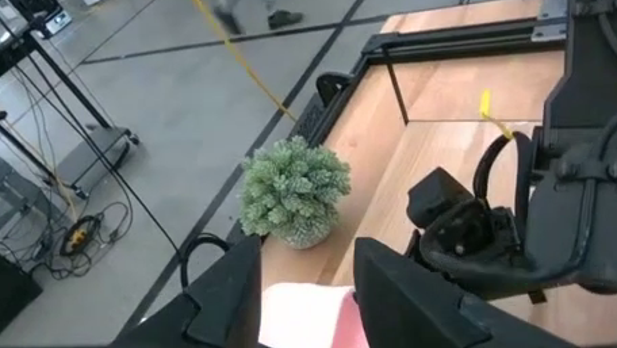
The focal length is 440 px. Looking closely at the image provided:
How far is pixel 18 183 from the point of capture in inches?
95.60

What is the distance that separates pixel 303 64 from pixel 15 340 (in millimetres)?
2262

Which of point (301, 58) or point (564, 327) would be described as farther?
point (301, 58)

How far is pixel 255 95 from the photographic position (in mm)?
2832

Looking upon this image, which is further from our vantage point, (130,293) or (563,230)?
(130,293)

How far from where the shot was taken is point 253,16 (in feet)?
12.75

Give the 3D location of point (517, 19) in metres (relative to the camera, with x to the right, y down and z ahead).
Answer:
(0.350, -0.260, 0.771)

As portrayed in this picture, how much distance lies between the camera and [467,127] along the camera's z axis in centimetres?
64.5

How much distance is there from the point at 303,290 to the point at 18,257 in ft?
8.38

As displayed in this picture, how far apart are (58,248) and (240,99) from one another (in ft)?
4.70

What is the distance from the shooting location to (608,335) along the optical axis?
0.41 metres

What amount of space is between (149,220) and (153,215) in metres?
0.06

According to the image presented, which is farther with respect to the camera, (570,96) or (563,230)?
(570,96)

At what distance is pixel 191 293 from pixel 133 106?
12.293 feet

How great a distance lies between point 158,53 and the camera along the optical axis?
415.7 cm

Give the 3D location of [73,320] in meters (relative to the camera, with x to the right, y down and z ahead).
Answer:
(-1.115, 0.694, 1.965)

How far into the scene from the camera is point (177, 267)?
1.96 meters

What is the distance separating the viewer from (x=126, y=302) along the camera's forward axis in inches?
75.64

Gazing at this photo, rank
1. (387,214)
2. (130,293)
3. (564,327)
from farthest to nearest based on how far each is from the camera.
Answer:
1. (130,293)
2. (387,214)
3. (564,327)

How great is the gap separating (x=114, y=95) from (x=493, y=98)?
3800mm

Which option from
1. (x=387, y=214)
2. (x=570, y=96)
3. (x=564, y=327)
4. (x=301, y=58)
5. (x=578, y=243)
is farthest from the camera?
(x=301, y=58)

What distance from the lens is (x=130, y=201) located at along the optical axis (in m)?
2.51

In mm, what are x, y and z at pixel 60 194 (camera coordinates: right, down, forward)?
(-1597, 130, 2674)
